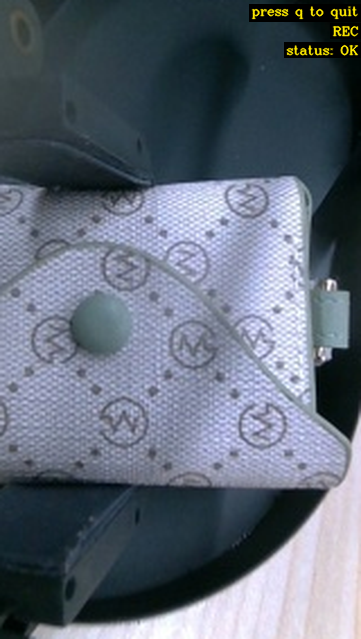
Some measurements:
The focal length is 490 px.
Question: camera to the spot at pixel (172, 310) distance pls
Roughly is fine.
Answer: Close to 84 mm.

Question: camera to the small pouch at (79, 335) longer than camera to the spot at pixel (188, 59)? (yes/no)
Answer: No

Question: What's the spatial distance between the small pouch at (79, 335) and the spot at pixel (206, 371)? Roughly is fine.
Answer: About 22 mm apart.

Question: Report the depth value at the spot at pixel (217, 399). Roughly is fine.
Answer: That's 83 mm.

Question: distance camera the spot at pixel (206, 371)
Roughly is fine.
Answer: Somewhere near 84 mm.

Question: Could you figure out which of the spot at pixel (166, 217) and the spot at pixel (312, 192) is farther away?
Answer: My answer is the spot at pixel (312, 192).

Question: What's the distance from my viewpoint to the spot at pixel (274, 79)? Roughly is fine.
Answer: It's 219 mm away.

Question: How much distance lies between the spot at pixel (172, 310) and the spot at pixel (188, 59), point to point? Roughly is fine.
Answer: Estimated: 175 mm.

